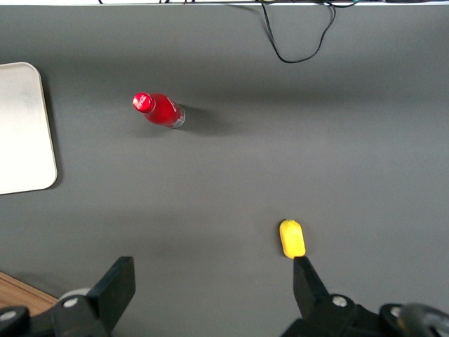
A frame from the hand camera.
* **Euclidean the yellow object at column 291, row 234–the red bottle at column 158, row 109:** 36.4 centimetres.
